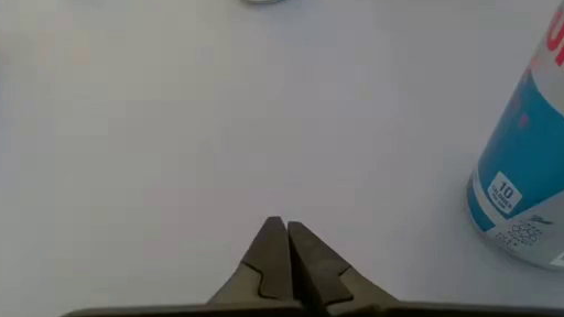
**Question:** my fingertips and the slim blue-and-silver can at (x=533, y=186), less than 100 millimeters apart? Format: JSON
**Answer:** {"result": true}

